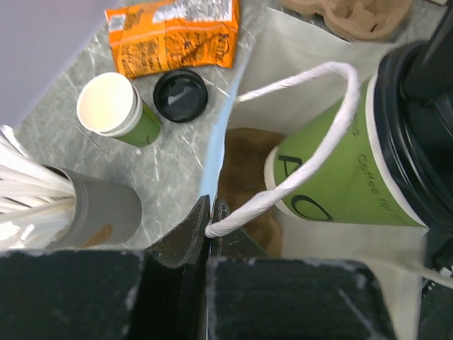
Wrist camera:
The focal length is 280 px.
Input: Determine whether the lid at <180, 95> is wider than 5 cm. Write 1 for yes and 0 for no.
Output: 1
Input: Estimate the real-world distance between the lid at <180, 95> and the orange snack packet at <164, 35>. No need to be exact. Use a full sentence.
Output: In the real scene, the lid at <180, 95> and the orange snack packet at <164, 35> are separated by 11 cm, point to point.
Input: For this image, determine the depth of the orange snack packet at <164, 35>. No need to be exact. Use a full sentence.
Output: The range from the camera to the orange snack packet at <164, 35> is 49 cm.
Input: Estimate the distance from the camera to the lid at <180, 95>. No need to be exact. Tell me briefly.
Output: The scene depth at the lid at <180, 95> is 48 cm.
